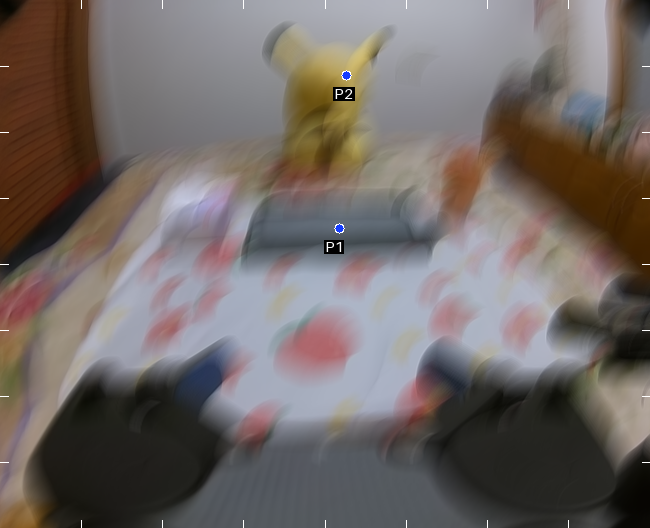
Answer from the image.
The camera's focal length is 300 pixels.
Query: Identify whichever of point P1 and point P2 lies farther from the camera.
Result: point P2
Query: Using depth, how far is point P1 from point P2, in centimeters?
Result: 46.3
